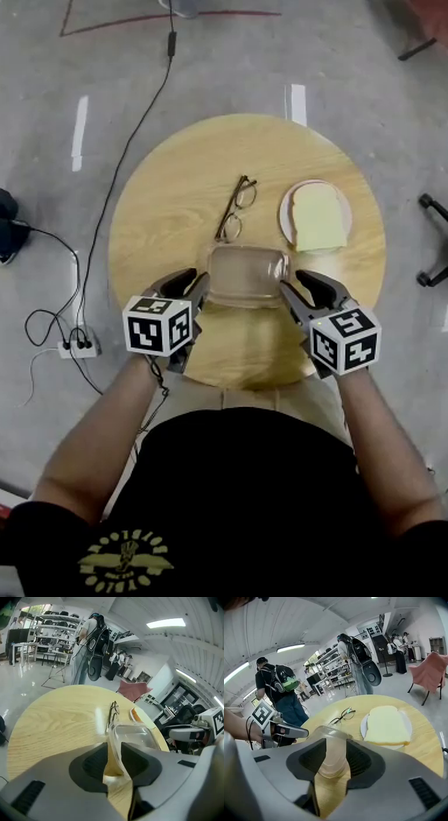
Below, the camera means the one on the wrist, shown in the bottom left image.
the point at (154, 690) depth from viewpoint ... 352.8 centimetres
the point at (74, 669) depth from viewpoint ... 94.4 centimetres
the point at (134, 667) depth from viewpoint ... 396.7 centimetres
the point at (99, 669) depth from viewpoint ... 109.7 centimetres
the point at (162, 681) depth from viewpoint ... 312.8 centimetres
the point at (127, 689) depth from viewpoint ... 153.0 centimetres
